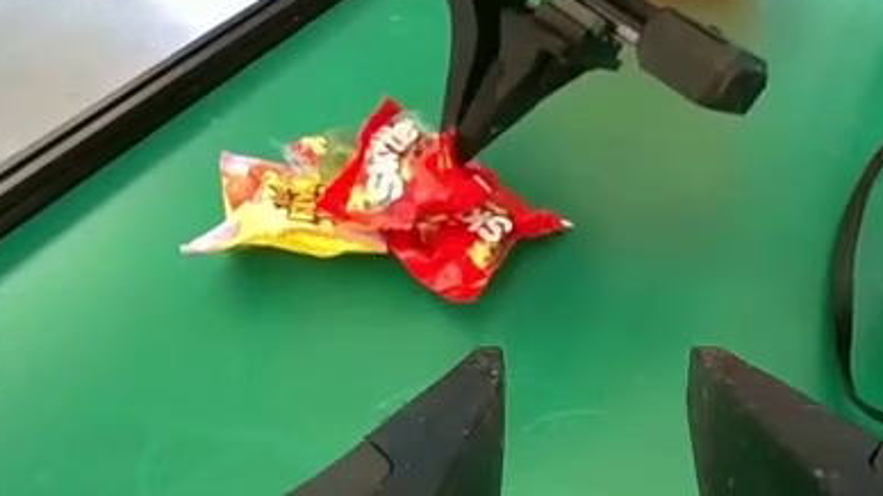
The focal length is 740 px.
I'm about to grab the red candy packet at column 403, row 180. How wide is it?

1.8 inches

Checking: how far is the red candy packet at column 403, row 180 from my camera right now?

11.2 inches

